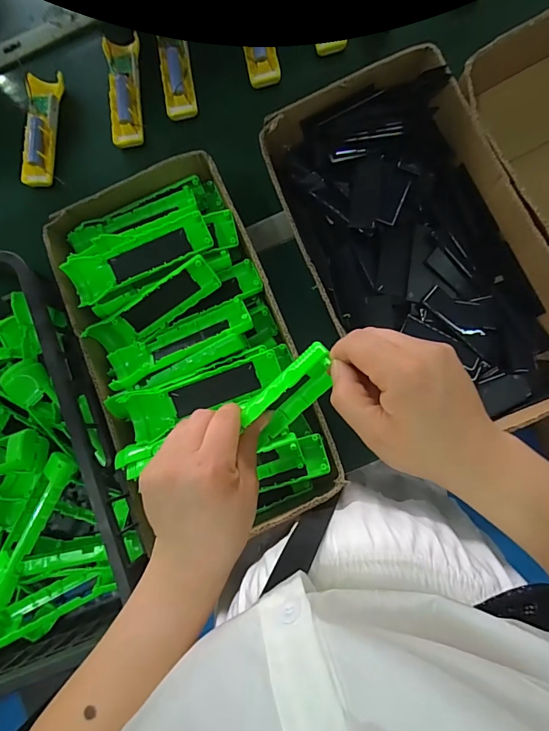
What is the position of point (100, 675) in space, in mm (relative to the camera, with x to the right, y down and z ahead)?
(-106, 188, 249)

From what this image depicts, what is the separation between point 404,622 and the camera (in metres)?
0.23

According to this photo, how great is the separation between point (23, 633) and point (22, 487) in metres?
0.16

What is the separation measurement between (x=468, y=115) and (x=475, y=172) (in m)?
0.06

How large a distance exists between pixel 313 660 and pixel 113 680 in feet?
0.45

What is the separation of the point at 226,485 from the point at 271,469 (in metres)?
0.19

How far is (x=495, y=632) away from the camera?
0.712ft

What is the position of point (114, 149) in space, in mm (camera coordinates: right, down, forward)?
(-236, -319, 606)

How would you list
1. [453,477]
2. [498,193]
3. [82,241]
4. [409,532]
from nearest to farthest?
[453,477]
[409,532]
[498,193]
[82,241]

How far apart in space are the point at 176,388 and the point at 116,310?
0.12 m

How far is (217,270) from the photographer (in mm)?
475

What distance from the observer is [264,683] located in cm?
19.2

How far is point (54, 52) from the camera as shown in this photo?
0.65m

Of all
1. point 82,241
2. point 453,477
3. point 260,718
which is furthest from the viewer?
point 82,241

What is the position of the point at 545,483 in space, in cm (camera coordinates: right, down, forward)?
(15.2, 6.6, 23.1)

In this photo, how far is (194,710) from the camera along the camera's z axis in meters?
0.19

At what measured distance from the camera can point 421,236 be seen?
47.7 centimetres

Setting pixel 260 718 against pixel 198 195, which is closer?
pixel 260 718

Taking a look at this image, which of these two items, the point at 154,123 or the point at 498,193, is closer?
the point at 498,193

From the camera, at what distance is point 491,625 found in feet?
0.72

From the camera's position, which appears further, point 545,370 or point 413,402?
point 545,370

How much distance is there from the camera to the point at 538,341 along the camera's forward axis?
45.7 centimetres

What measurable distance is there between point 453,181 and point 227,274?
296mm
